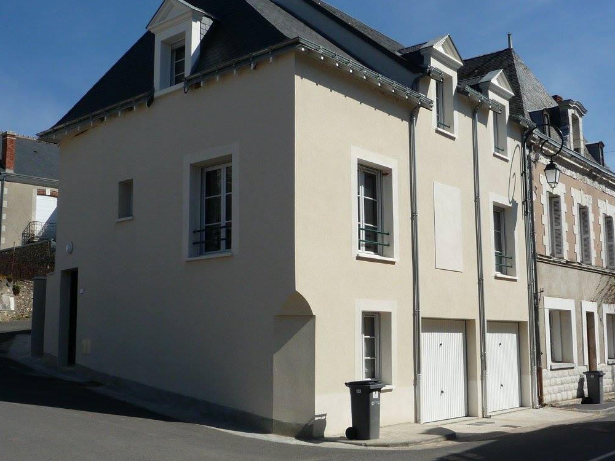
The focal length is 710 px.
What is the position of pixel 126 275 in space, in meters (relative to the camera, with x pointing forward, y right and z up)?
(14.92, -3.73, -0.92)

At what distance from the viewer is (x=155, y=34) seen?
1492cm

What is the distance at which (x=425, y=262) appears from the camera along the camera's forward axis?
1452 centimetres

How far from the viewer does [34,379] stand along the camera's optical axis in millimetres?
14687

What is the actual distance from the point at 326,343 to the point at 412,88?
5973 millimetres

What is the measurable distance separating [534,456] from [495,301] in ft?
23.5

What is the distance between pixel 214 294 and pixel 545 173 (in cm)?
1041

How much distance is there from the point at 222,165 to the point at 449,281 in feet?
17.8

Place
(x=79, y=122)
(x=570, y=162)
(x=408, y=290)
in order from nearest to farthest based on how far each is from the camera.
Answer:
(x=408, y=290) < (x=79, y=122) < (x=570, y=162)

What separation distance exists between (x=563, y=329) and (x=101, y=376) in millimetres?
13158

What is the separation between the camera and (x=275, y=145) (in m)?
12.2

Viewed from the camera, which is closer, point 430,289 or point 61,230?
point 430,289

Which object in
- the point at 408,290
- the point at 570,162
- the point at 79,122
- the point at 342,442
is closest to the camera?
the point at 342,442

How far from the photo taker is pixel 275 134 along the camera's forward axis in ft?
40.2

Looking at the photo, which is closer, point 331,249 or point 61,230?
point 331,249

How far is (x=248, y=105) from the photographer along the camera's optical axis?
42.0ft

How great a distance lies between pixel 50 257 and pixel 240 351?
20.3m

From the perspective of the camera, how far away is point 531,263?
1852 cm

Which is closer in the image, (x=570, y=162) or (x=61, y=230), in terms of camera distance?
(x=61, y=230)

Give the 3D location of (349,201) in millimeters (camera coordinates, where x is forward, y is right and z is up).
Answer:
(12884, 752, 518)

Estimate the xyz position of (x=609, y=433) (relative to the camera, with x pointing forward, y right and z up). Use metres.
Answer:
(13.17, 5.66, -3.81)

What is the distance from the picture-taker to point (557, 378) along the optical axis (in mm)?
19307

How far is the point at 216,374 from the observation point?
12701 millimetres
